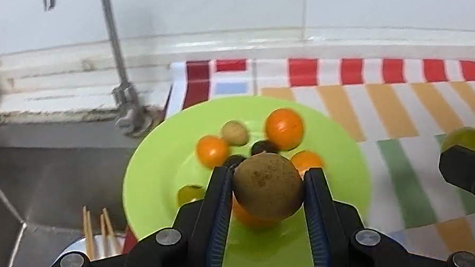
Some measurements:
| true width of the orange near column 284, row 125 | 4 centimetres |
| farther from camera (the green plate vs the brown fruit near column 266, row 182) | the green plate |
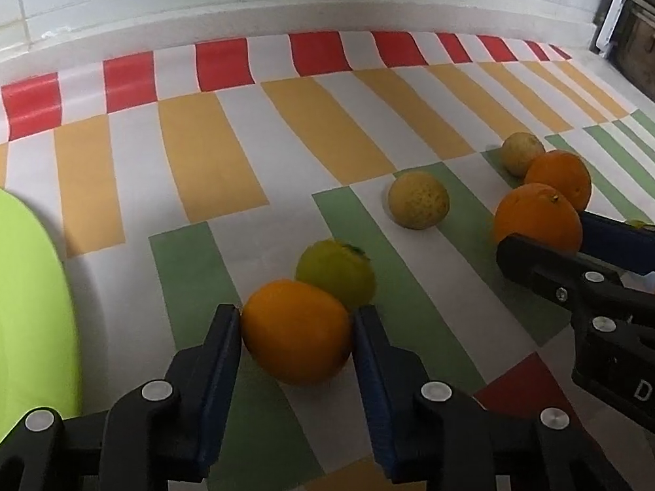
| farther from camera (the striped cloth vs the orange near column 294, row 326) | the striped cloth |
